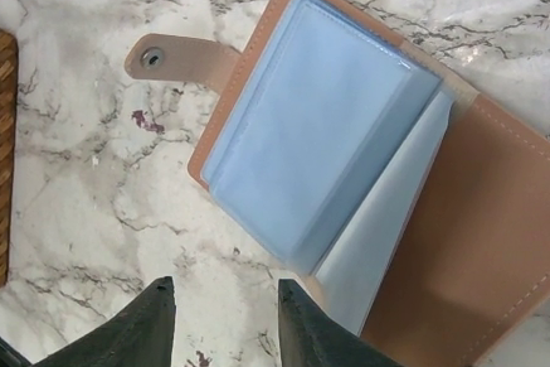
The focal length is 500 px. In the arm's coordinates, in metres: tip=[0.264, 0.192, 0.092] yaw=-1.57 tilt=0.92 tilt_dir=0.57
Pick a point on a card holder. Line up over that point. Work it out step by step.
Card holder: pixel (493, 233)
Where the gripper would land: (329, 251)
Offset right in the picture ≈ 0.062 m
Offset up in the picture ≈ 0.013 m
Picture right, in the arm's axes = (cos(yaw), sin(yaw)) = (cos(-1.57), sin(-1.57)) = (0.001, -1.000)
Picture up, in the arm's axes = (-sin(yaw), cos(yaw)) = (1.000, 0.001)
Move = offset right · picture right + offset up · picture up = 0.062 · (0.001, -1.000) + 0.013 · (1.000, 0.001) = (0.013, -0.062) m
New position = tip + move = (0.264, 0.192) + (0.013, -0.062) = (0.277, 0.130) m
Distance to move = √(0.013² + (-0.062)²) = 0.063 m
Lined up before moving (within 0.02 m)? 0.063 ≥ 0.02, so no
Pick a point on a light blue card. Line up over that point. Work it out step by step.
Light blue card: pixel (310, 139)
Where the gripper would land: (329, 251)
Offset right in the picture ≈ -0.006 m
Offset up in the picture ≈ 0.046 m
Picture right, in the arm's axes = (cos(yaw), sin(yaw)) = (cos(-1.57), sin(-1.57)) = (0.001, -1.000)
Picture up, in the arm's axes = (-sin(yaw), cos(yaw)) = (1.000, 0.001)
Move = offset right · picture right + offset up · picture up = -0.006 · (0.001, -1.000) + 0.046 · (1.000, 0.001) = (0.046, 0.006) m
New position = tip + move = (0.264, 0.192) + (0.046, 0.006) = (0.310, 0.198) m
Distance to move = √(0.046² + 0.006²) = 0.046 m
Lined up before moving (within 0.02 m)? 0.046 ≥ 0.02, so no
